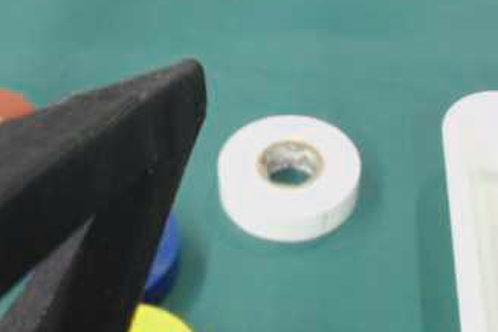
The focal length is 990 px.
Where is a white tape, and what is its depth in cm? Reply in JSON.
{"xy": [289, 167], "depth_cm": 53.5}
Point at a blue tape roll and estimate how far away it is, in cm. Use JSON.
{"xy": [164, 288], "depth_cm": 46.4}
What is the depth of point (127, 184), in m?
0.120
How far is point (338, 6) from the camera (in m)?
0.659
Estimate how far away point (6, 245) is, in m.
0.089
